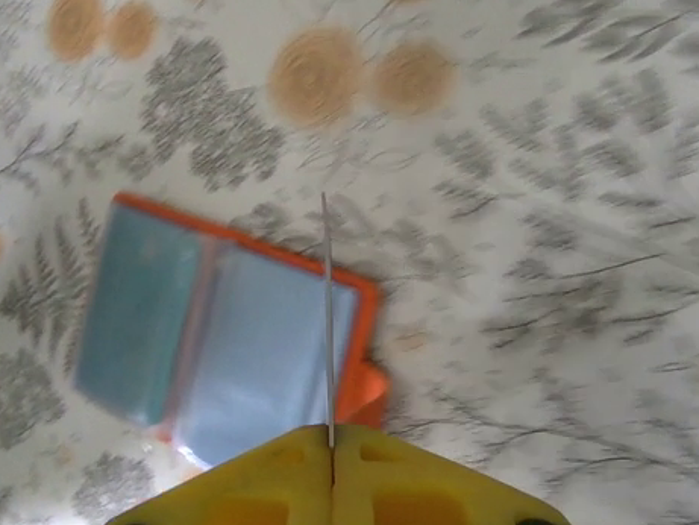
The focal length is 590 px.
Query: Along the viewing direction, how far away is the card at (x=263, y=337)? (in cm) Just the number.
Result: 24
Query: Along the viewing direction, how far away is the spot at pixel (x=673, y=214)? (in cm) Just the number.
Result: 19
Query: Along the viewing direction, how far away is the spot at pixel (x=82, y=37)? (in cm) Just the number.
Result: 29
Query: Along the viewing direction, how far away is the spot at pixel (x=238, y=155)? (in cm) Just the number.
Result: 26
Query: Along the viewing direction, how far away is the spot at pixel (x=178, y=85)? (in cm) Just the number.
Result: 27
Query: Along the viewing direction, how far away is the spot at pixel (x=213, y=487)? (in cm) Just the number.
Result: 7
